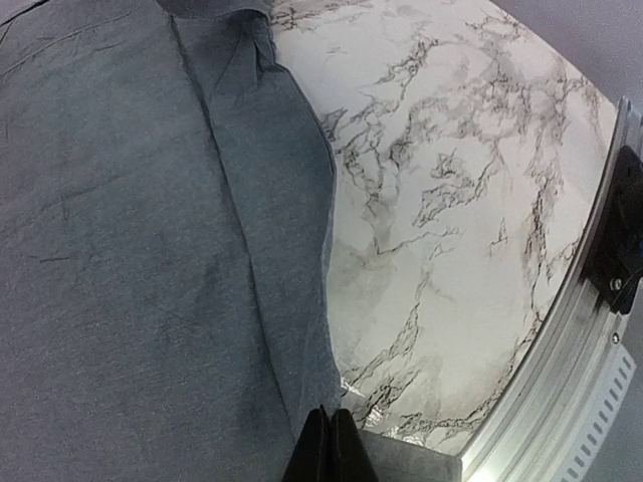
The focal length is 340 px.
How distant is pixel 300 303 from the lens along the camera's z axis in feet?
0.63

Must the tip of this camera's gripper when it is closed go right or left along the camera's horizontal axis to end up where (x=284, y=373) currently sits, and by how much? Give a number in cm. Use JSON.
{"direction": "left", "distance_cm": 2.5}

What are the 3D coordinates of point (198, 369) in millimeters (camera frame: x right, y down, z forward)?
(-74, 69, 176)

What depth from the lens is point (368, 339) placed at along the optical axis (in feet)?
0.63

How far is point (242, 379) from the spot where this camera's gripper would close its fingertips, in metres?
0.10

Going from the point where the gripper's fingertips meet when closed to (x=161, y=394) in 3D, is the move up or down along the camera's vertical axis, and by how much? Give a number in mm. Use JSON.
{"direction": "down", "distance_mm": 32}

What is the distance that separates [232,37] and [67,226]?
20.0 cm

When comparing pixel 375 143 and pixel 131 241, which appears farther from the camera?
pixel 375 143

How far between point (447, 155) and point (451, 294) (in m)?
0.10

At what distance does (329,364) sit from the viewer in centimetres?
18.4

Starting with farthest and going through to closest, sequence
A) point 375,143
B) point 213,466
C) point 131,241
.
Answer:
point 375,143 > point 131,241 > point 213,466

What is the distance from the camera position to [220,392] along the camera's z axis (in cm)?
17.3

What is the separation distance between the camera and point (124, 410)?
0.16 m

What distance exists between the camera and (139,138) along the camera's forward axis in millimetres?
210

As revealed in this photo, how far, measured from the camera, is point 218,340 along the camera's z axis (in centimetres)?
18.1

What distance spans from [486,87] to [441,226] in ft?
0.51

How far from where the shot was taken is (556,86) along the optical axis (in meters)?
0.28

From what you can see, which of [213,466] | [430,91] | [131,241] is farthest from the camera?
[430,91]

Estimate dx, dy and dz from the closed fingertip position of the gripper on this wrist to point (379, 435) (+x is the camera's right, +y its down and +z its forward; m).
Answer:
(0.029, 0.057, 0.084)

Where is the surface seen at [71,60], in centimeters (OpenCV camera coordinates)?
(-24.5, -17.9, 22.6)

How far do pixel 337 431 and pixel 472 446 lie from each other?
0.16 meters

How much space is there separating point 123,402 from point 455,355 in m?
0.21

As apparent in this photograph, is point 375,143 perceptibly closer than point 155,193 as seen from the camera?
No

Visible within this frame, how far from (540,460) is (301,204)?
9.94 inches

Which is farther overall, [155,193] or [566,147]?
[566,147]

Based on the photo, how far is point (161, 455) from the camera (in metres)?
0.16

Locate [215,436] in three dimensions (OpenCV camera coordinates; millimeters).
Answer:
(-64, 107, 165)
